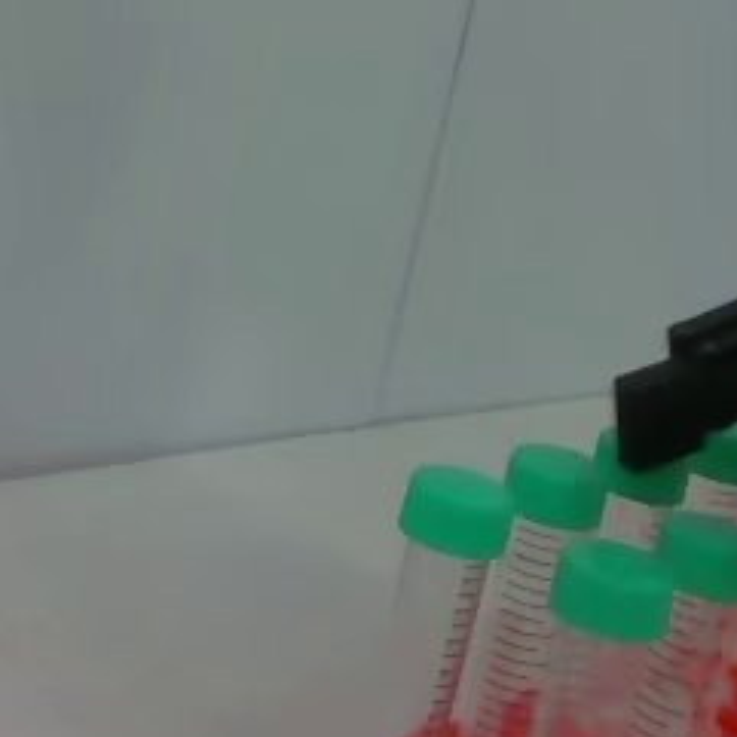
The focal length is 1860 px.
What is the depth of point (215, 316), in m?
0.680
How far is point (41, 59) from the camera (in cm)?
58.8
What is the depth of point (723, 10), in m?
0.853
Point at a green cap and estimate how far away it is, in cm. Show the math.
Position in the image: (610, 588)
Opposite edges: (558, 577), (671, 605)
Apparent size = √((671 - 558)² + (605 - 577)²) = 116 px
Actual size ≈ 2.0 cm
Distance = focal length × actual size / apparent size = 1860 × 2.0 / 116 = 32.1 cm
